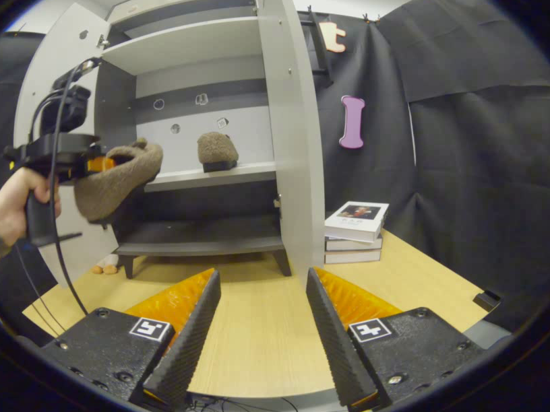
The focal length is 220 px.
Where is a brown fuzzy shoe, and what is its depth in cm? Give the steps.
Location: (218, 153)
Edges: (197, 153), (235, 148)
Span in the image = √((235 − 197)² + (153 − 148)²) = 38 px
Actual span ≈ 7.6 cm
Depth = focal length × actual span / span in the image = 220 × 7.6 / 38 = 44.0 cm
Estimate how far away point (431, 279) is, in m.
0.370
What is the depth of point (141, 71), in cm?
60.2
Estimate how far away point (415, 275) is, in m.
0.413
